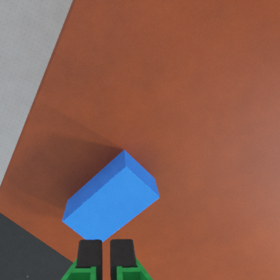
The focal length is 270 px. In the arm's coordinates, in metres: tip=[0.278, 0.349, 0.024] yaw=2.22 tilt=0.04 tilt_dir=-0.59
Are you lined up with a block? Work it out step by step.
Block: pixel (111, 198)
Where the gripper would land: (108, 198)
Gap right in the picture ≈ 0.002 m
Gap up in the picture ≈ 0.000 m
Picture right, in the arm's axes = (cos(yaw), sin(yaw)) = (cos(2.22), sin(2.22)) = (-0.605, 0.797)
Picture up, in the arm's axes = (-sin(yaw), cos(yaw)) = (-0.797, -0.605)
Move = gap right × picture right + gap up × picture up = 0.002 × (-0.605, 0.797) + 0.000 × (-0.797, -0.605) = (-0.001, 0.002) m
Goal = tip + move = (0.278, 0.349) + (-0.001, 0.002) = (0.277, 0.351) m
Length of the move = √((-0.001)² + 0.002²) = 0.002 m
Lined up (within 0.02 m)? 0.002 < 0.02, so yes
